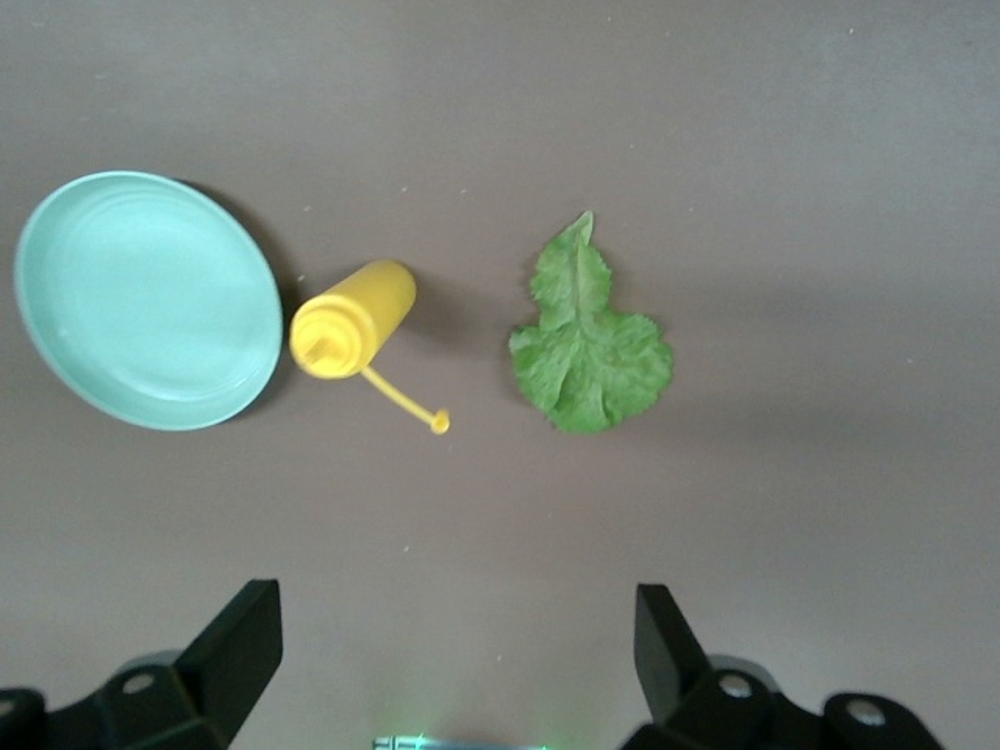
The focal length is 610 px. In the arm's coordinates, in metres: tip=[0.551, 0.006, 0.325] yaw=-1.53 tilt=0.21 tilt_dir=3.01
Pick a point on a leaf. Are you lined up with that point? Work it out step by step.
Leaf: at (591, 366)
Spot straight below the gripper: (500, 320)
Error right in the picture: about 0.070 m
Error up in the picture: about -0.033 m
Picture right, in the arm's axes = (cos(yaw), sin(yaw)) = (cos(-1.53), sin(-1.53)) = (0.041, -0.999)
Picture up, in the arm's axes = (-sin(yaw), cos(yaw)) = (0.999, 0.041)
Move = error right * picture right + error up * picture up = 0.070 * (0.041, -0.999) + (-0.033) * (0.999, 0.041) = (-0.030, -0.071) m
New position = tip + move = (0.551, 0.006) + (-0.030, -0.071) = (0.521, -0.065) m
Distance to move = sqrt((-0.030)^2 + (-0.071)^2) = 0.077 m
Lined up (within 0.02 m)? 0.077 >= 0.02, so no
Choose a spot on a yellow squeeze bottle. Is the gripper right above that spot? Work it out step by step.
Yellow squeeze bottle: at (346, 324)
Spot straight below the gripper: (500, 320)
Error right in the picture: about -0.078 m
Error up in the picture: about 0.034 m
Picture right, in the arm's axes = (cos(yaw), sin(yaw)) = (cos(-1.53), sin(-1.53)) = (0.041, -0.999)
Picture up, in the arm's axes = (-sin(yaw), cos(yaw)) = (0.999, 0.041)
Move = error right * picture right + error up * picture up = -0.078 * (0.041, -0.999) + 0.034 * (0.999, 0.041) = (0.031, 0.079) m
New position = tip + move = (0.551, 0.006) + (0.031, 0.079) = (0.582, 0.085) m
Distance to move = sqrt(0.031^2 + 0.079^2) = 0.085 m
Lined up (within 0.02 m)? 0.085 >= 0.02, so no
